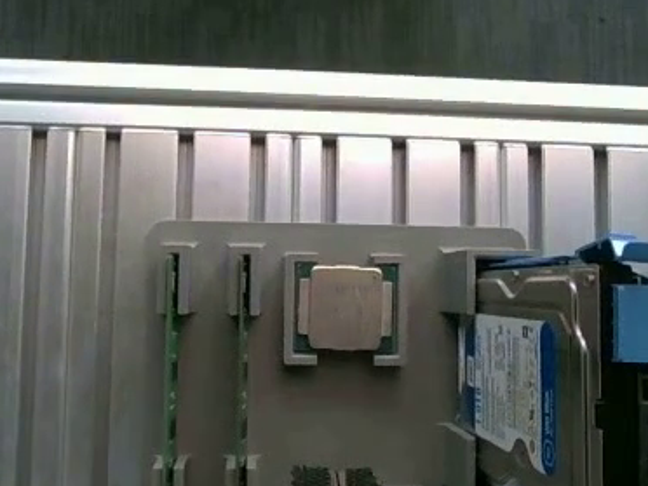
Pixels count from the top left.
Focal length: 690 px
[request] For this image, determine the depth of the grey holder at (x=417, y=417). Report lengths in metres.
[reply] I'd say 0.374 m.
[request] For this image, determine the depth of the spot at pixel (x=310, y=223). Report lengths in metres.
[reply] I'd say 0.375 m.
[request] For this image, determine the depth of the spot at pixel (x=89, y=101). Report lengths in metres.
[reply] I'd say 0.374 m.
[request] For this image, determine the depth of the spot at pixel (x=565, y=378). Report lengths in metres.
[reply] I'd say 0.254 m.
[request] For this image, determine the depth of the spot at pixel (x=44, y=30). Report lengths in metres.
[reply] I'd say 1.195 m.
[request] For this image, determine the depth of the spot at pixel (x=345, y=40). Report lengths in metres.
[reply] I'd say 1.268 m.
